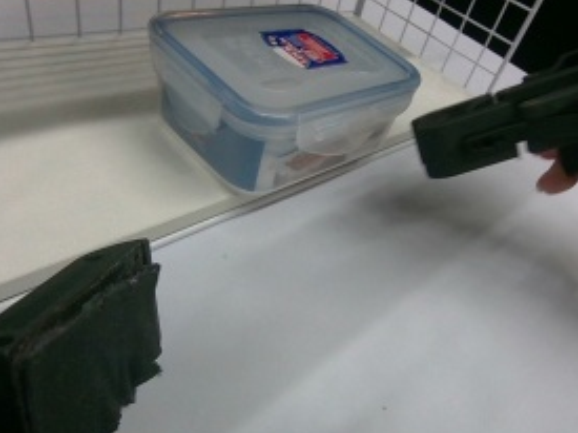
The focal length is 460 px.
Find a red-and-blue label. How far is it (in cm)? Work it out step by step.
Location: (303, 47)
Edges: (269, 31), (335, 64)
Span in the image = √((335 − 269)² + (64 − 31)²) = 74 px
Physical span ≈ 3.9 cm
Depth = focal length × physical span ÷ span in the image = 460 × 3.9 ÷ 74 = 24.2 cm
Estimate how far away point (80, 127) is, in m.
0.221
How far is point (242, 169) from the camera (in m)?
0.205
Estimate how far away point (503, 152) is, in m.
0.193
